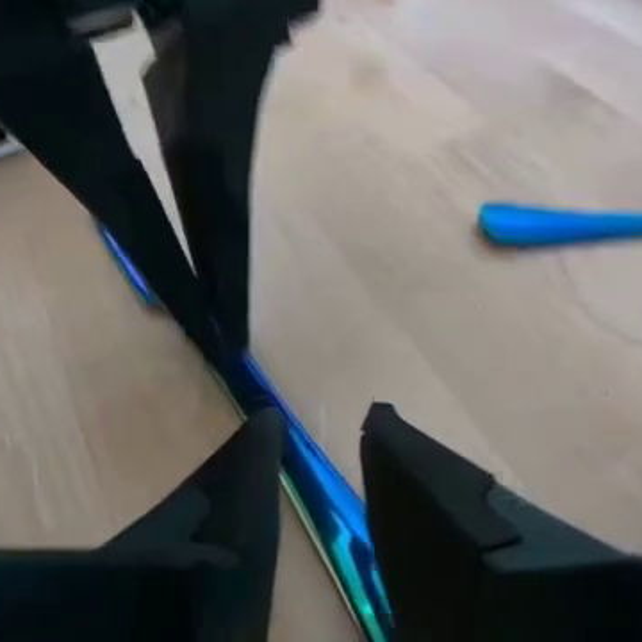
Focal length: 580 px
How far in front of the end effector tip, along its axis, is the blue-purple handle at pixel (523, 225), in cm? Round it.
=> 9
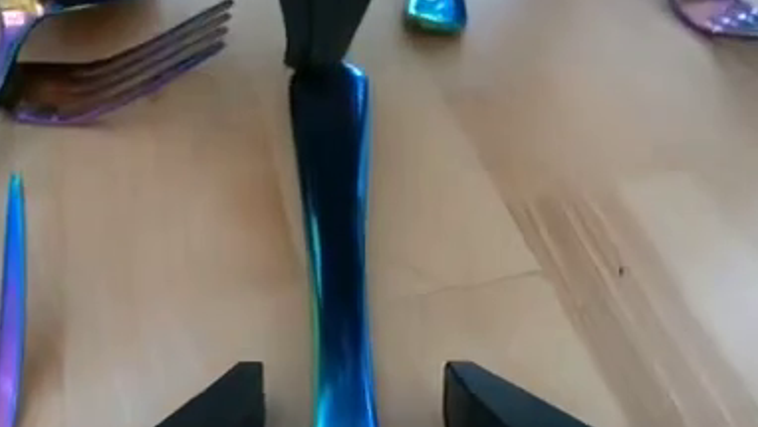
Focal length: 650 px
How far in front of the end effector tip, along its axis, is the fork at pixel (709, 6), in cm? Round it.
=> 11
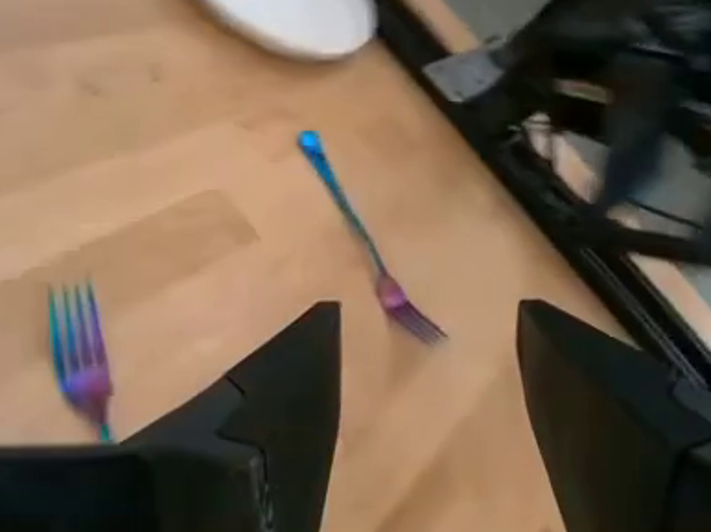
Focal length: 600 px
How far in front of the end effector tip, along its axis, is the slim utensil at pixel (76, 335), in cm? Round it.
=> 18
